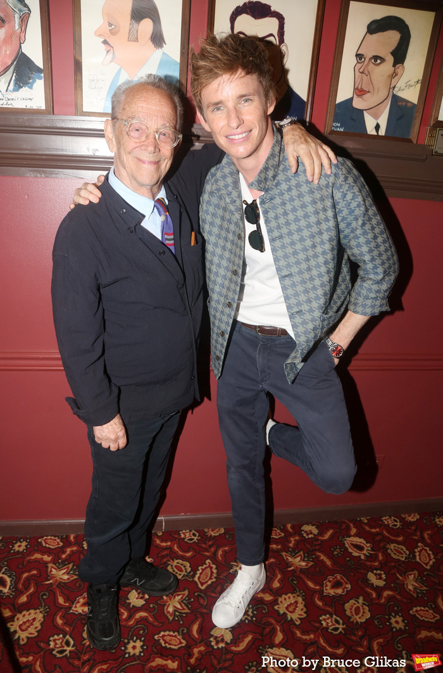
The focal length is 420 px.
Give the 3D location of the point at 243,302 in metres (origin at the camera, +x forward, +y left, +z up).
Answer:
(1.83, -0.10, 0.15)

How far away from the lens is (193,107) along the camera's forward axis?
1903 mm

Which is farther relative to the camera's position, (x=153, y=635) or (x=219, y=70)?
(x=153, y=635)

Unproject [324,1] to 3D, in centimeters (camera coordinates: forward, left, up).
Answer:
(183, -44, 145)

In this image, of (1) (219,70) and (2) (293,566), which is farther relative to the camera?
(2) (293,566)

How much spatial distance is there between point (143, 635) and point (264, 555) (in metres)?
0.72

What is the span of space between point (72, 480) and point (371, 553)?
5.62 feet

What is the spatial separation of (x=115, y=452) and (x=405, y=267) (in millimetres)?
1717

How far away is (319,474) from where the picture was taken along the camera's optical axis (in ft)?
5.81

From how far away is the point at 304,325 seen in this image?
1.66 meters

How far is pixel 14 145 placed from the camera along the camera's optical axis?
1795mm

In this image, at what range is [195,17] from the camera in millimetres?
1791

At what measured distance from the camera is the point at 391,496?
8.82 ft

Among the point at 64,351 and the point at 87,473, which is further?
the point at 87,473

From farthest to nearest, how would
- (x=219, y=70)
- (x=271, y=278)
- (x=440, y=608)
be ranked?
1. (x=440, y=608)
2. (x=271, y=278)
3. (x=219, y=70)

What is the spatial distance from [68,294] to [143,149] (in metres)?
0.58

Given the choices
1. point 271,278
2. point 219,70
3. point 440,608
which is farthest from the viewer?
point 440,608

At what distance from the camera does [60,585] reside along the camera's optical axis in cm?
210

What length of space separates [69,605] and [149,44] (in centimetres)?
254

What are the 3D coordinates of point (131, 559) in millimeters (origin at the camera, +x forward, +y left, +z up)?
(2156, 458, -1132)

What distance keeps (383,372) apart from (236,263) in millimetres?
1228

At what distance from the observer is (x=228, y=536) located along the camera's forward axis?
2479 mm

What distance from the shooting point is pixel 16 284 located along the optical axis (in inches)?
77.9
